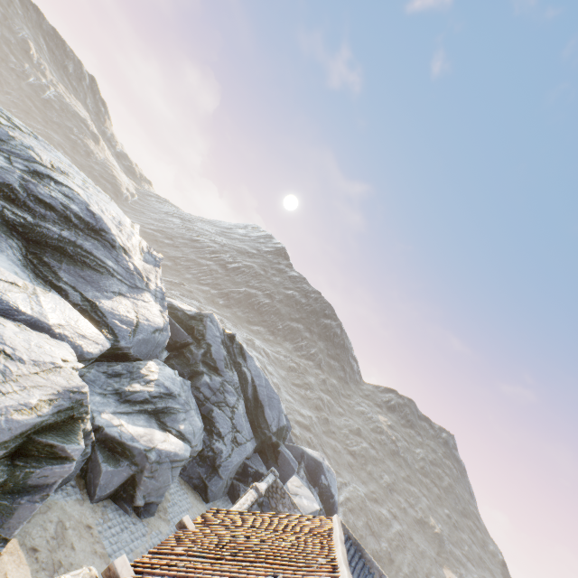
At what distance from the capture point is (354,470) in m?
57.4

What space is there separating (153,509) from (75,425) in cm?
670

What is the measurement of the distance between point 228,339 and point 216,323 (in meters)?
1.82

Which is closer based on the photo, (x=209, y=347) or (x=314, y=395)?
(x=209, y=347)

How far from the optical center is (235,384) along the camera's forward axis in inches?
875

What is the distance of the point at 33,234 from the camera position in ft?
41.2

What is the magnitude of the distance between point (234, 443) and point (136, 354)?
29.3ft

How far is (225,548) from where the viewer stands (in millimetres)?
6793

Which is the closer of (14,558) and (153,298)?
(14,558)

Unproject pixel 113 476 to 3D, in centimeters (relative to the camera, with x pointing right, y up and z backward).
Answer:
(-643, -686, -1058)

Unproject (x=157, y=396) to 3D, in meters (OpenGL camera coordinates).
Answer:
(-6.54, -5.33, -14.39)

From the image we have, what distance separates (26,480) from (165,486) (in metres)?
6.99

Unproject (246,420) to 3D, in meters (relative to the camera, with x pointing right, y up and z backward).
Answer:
(-3.11, -9.53, -20.95)

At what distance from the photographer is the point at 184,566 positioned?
5.84m

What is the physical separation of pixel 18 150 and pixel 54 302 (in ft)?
29.0

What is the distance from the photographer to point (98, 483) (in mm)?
10195

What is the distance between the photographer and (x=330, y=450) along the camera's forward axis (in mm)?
55969

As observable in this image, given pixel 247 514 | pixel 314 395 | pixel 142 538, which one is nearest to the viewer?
pixel 247 514

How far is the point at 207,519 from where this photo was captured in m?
8.79

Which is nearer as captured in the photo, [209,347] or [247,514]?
[247,514]

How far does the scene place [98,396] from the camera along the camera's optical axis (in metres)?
12.3

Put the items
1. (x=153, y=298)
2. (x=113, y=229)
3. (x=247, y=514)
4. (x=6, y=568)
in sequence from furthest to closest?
1. (x=153, y=298)
2. (x=113, y=229)
3. (x=247, y=514)
4. (x=6, y=568)

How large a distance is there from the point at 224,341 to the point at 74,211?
46.1 feet
